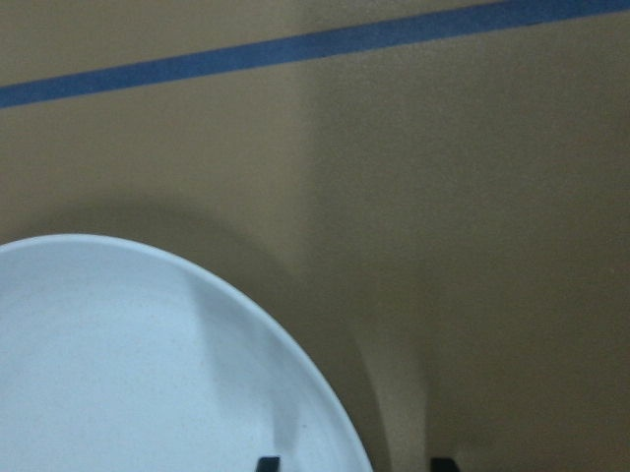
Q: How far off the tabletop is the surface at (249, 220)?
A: 0.0 in
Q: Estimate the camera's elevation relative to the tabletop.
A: 6.8 in
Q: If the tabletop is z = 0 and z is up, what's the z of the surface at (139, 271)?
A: 0.9 in
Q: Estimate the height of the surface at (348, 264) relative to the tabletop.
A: 0.0 in
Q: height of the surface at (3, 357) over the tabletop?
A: 0.6 in
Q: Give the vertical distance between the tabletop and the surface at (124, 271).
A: 0.9 in
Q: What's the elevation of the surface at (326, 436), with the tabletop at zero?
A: 0.8 in
